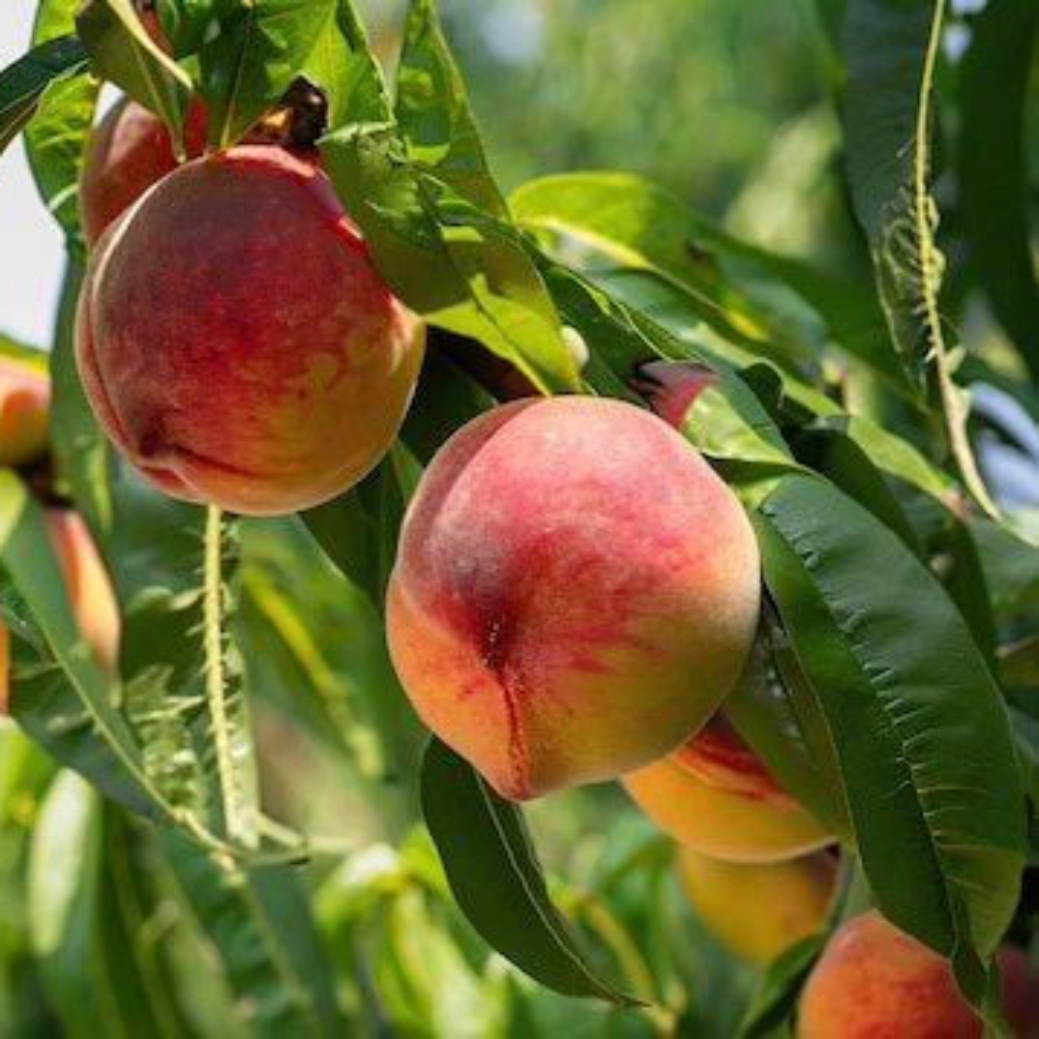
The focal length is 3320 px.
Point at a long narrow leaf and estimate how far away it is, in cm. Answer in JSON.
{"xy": [901, 718], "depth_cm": 59.7}
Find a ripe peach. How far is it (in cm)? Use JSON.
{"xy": [570, 593], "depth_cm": 59.2}
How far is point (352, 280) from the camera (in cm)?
62.0
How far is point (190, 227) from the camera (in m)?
0.61
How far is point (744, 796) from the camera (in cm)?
69.2
